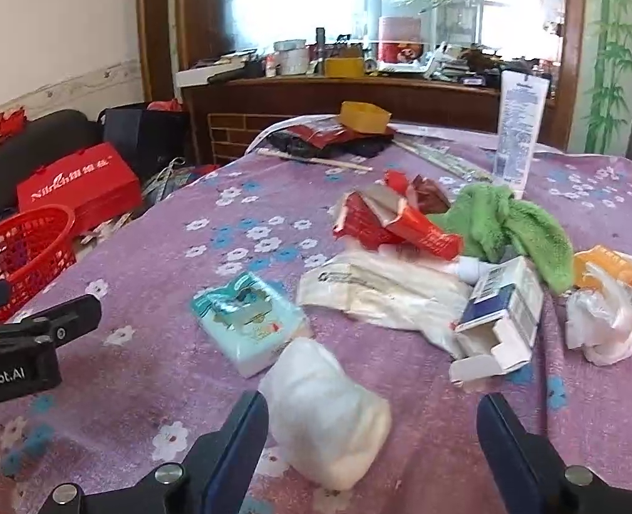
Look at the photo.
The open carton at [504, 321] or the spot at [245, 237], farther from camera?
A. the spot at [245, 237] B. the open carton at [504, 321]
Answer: A
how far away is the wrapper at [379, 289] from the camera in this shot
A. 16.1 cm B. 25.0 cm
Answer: B
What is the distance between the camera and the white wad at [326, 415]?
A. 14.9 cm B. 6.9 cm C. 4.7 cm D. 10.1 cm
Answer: A
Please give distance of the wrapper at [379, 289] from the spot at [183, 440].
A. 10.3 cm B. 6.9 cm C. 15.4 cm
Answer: C
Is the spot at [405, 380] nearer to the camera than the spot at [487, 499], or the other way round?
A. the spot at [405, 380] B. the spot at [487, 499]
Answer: B
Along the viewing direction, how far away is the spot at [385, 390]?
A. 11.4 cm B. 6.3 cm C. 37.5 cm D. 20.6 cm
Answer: D
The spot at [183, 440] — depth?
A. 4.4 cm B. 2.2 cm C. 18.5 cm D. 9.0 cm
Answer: C
